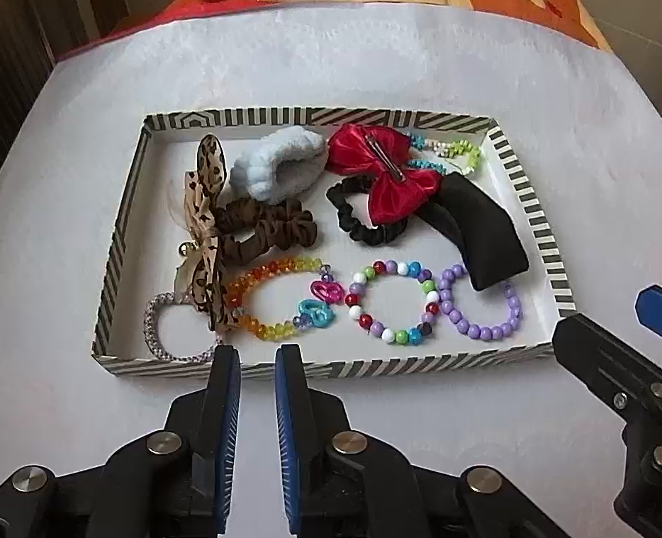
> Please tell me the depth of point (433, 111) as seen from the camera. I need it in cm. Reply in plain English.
Point (433, 111) lies at roughly 37.6cm from the camera.
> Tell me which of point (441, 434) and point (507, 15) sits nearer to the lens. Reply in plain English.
Of point (441, 434) and point (507, 15), nearest the camera position is point (441, 434).
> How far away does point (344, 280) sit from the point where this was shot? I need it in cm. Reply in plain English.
The camera is separated from point (344, 280) by 31.6cm.
